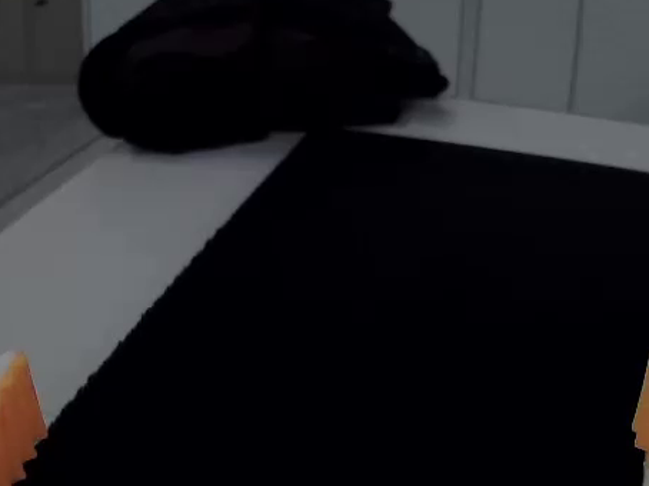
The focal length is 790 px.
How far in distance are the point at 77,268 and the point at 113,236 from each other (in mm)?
62

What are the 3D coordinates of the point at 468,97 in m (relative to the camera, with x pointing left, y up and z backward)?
(-0.648, 0.657, -3.478)

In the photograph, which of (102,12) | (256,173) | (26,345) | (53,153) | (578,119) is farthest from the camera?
(102,12)

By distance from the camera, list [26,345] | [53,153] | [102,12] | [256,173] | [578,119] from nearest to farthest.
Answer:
[26,345] → [256,173] → [578,119] → [53,153] → [102,12]

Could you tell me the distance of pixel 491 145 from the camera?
93.1 centimetres

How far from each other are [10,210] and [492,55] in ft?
7.038

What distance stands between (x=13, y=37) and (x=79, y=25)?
1.482 ft

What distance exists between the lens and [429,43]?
134.22 inches

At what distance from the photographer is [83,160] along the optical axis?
2910 millimetres

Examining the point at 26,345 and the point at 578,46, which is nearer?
the point at 26,345

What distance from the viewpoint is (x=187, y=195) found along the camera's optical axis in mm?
754

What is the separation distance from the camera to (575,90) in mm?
3348

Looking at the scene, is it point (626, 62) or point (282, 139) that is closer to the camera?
point (282, 139)

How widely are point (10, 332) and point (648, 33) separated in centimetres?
324.7

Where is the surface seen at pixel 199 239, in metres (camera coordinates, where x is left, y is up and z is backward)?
(0.106, 0.003, -0.664)

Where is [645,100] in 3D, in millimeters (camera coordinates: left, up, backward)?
(-1454, 650, -3275)

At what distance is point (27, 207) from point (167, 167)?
1890mm

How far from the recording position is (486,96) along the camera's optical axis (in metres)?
3.462

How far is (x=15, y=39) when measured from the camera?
3855mm

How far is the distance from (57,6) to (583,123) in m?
3.376

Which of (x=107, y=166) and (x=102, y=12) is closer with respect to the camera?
(x=107, y=166)

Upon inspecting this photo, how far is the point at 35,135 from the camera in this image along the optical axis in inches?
126.02

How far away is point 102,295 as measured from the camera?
1.888 ft
